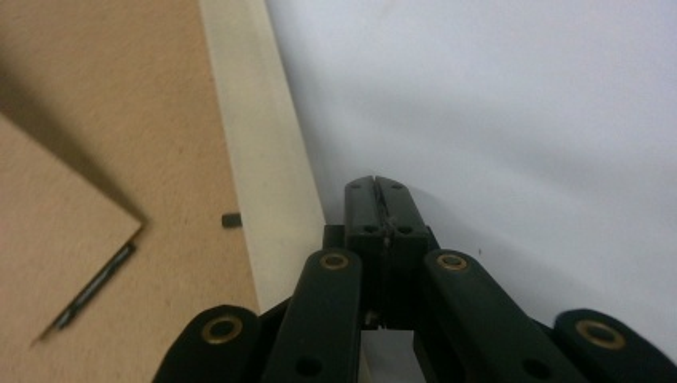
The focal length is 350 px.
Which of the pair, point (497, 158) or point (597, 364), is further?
point (497, 158)

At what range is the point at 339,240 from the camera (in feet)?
0.284

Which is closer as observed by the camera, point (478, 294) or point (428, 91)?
point (478, 294)

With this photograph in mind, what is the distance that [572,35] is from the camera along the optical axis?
136 mm

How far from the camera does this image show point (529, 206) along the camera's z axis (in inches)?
4.73

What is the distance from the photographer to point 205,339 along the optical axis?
0.056 m

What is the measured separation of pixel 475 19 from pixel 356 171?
0.278 ft

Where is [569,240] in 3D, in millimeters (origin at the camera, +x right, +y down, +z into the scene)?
(78, 17, 116)

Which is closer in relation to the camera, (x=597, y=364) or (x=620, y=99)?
(x=597, y=364)

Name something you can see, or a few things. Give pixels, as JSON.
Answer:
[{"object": "brown back board", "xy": [104, 102]}]

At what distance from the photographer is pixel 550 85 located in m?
0.132

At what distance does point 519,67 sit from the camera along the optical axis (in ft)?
0.443

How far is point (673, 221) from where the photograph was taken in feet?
0.374

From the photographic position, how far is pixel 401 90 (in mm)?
137

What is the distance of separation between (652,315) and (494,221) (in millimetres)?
53

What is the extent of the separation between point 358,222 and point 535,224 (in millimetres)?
73

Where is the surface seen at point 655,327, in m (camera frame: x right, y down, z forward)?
(0.097, 0.042, 0.106)

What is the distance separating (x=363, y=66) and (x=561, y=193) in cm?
8.8
